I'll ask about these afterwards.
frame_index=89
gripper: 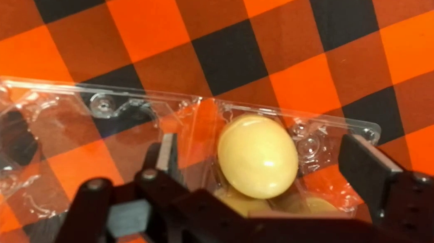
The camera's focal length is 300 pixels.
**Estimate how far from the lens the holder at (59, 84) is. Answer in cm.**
19.2 centimeters.

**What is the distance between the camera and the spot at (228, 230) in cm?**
8.4 centimeters.

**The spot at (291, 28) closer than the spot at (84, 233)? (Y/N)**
N.

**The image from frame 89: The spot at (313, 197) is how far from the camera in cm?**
20.5 centimeters.

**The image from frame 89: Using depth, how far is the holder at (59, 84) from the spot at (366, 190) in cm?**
18.4 centimeters.

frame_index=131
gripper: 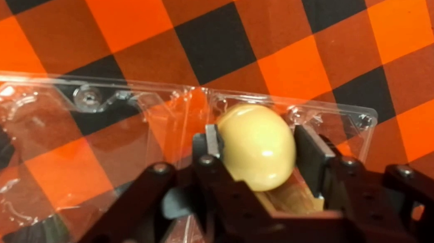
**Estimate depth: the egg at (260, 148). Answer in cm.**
15.3 centimeters.

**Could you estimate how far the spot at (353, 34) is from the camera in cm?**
20.6 centimeters.

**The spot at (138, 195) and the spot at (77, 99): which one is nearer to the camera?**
The spot at (138, 195).

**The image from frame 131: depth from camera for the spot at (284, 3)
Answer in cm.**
19.3 centimeters.

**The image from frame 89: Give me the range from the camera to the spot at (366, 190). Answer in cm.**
14.2 centimeters.

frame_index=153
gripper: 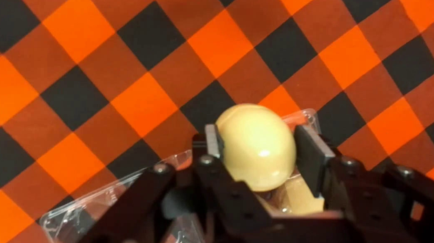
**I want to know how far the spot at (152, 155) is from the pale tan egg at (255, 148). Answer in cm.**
13.6 centimeters.

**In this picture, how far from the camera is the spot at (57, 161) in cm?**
25.4 centimeters.

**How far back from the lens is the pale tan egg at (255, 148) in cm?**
15.1 centimeters.

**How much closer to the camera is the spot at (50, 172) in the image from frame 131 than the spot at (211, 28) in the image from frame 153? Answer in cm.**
5.7 centimeters.

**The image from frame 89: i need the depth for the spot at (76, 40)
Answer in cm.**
18.7 centimeters.

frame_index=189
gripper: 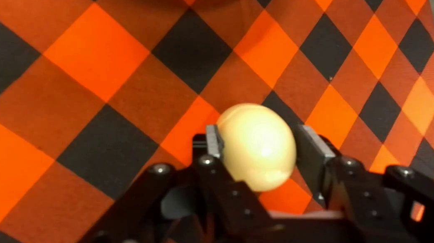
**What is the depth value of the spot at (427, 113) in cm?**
30.1 centimeters.

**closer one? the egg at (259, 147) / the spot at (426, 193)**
The spot at (426, 193).

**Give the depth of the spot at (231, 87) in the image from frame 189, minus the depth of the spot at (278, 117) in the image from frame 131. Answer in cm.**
3.4 centimeters.

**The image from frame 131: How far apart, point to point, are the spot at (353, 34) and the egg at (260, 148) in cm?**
11.3 centimeters.

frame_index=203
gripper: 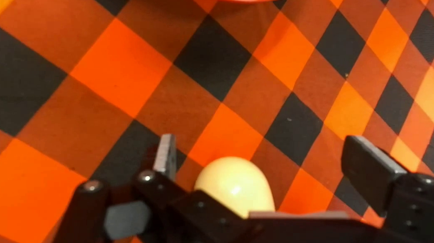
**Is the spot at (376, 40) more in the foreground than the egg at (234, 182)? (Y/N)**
N.

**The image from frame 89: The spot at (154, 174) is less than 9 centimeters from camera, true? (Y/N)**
N.

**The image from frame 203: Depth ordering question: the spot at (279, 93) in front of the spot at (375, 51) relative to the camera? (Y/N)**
Y.

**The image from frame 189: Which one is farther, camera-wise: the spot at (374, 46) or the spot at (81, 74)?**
The spot at (374, 46).

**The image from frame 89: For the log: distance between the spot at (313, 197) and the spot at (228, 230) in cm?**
13.7 centimeters.

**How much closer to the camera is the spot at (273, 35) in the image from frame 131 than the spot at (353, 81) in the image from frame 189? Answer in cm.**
5.9 centimeters.

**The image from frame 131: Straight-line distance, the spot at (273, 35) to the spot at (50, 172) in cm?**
16.7 centimeters.

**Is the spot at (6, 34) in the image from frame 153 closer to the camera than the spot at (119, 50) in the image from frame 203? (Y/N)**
N.

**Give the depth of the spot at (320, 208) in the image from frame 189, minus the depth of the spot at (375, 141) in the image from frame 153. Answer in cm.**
-4.9 centimeters.

